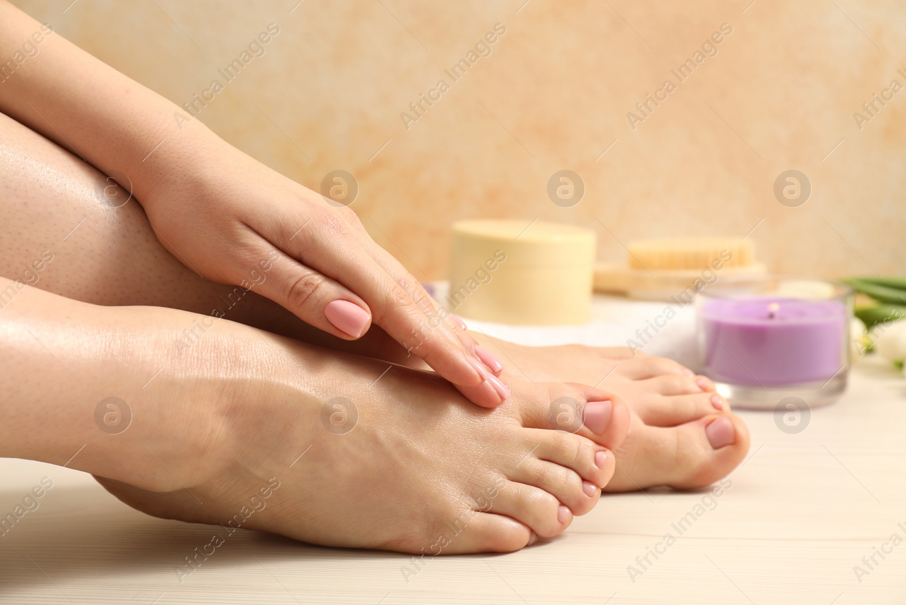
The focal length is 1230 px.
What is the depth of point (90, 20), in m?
0.876
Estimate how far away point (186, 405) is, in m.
0.447
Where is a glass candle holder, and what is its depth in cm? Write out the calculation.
Location: (776, 339)
Edges: (697, 334), (848, 343)
Size in pixels = √((848 - 697)² + (343 - 334)²) = 151 px
Real size ≈ 8.5 cm
Depth = focal length × real size / size in pixels = 1230 × 8.5 / 151 = 69.2 cm
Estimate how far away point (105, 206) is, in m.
0.503
